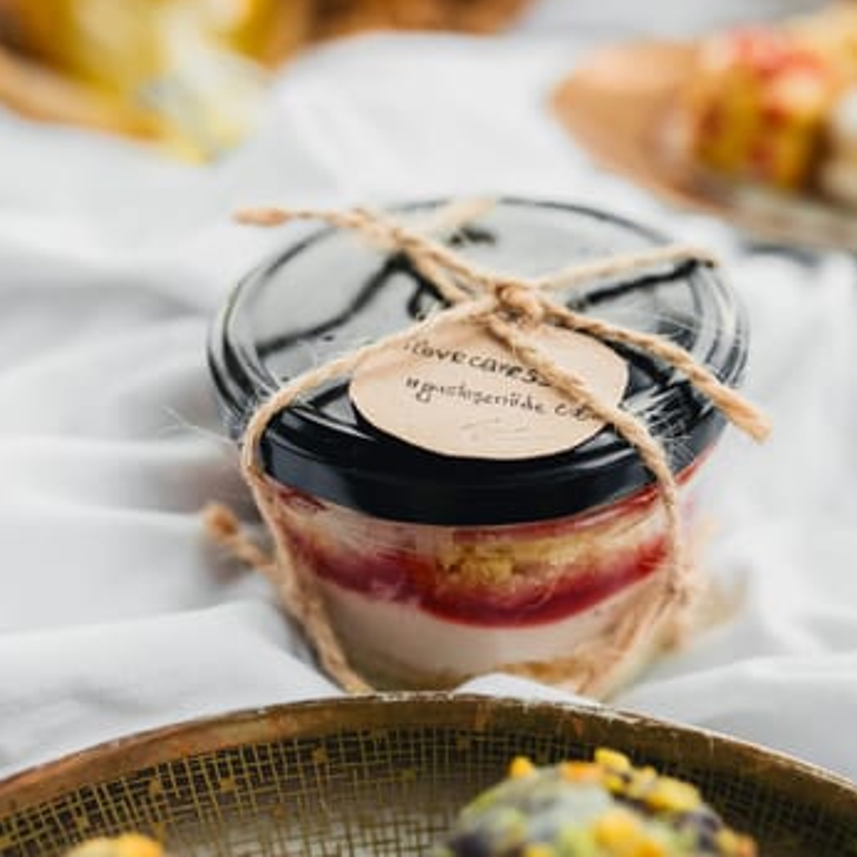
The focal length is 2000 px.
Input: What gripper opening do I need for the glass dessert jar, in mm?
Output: Maybe 88 mm.
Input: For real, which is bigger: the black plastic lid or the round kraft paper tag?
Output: That's the black plastic lid.
